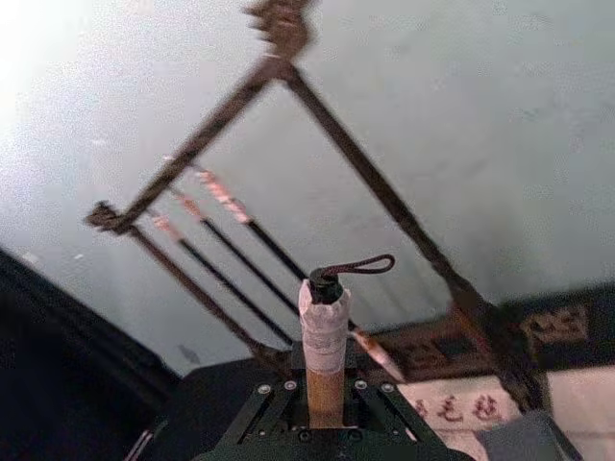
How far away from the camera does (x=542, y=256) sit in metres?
0.37

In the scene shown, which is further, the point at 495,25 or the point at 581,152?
the point at 581,152

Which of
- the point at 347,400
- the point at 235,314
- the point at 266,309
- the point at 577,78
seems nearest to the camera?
the point at 347,400

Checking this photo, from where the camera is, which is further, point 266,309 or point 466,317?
point 266,309

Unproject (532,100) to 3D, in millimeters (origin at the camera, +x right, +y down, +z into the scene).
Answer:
(172, -99, 284)

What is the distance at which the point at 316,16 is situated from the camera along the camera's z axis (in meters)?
0.30

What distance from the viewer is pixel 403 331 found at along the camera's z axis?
0.34 m

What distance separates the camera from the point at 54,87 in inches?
18.51

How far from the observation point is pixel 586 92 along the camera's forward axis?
0.27 m

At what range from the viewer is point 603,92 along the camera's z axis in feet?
0.87

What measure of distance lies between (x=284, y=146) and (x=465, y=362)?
0.880 ft

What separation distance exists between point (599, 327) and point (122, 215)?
44.6cm

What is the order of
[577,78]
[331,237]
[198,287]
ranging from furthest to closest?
[331,237]
[198,287]
[577,78]

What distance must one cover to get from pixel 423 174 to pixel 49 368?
957 mm

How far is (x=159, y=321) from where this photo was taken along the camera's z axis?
83.2cm

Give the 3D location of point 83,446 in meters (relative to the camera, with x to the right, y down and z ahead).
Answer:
(-0.511, 0.496, 0.861)

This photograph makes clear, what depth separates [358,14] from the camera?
0.29 m

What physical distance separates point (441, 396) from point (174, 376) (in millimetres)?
830

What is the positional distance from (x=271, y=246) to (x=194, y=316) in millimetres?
514

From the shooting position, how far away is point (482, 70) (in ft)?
0.93

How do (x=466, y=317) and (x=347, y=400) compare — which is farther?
(x=466, y=317)

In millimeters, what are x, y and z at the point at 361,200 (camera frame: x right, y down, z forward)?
(61, -33, 407)

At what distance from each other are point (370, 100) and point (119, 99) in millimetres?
299
